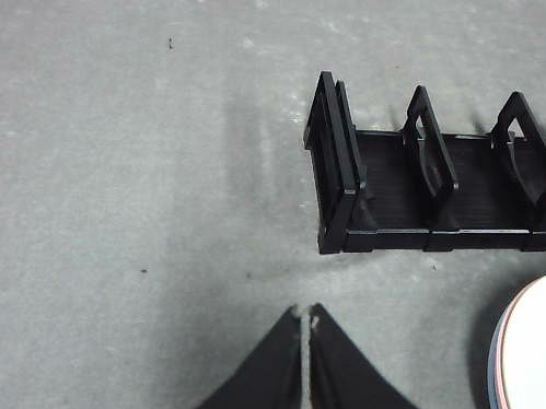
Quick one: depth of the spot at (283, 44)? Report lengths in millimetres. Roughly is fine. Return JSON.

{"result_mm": 519}

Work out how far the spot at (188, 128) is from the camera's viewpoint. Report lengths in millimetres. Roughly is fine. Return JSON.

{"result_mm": 434}

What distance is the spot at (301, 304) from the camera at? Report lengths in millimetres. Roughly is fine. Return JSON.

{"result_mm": 351}

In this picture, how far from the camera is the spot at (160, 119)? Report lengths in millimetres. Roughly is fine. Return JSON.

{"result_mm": 436}

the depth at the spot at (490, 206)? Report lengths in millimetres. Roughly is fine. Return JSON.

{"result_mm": 412}

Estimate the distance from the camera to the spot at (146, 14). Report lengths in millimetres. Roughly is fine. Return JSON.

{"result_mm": 518}

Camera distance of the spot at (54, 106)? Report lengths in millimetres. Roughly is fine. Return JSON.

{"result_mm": 430}

